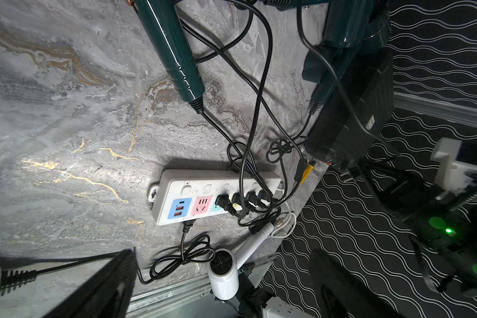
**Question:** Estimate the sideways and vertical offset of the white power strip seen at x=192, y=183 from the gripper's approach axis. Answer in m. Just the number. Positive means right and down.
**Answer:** [-0.047, 0.071]

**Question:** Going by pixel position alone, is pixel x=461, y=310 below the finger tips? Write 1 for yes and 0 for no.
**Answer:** 1

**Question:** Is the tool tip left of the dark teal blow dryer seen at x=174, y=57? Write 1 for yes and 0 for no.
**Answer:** 0

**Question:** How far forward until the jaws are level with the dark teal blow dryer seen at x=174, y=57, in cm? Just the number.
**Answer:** 14.2

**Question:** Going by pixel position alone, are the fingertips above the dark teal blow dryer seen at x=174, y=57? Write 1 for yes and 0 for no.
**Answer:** 0

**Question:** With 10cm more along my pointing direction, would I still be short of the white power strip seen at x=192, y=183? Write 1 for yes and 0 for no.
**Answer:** 1

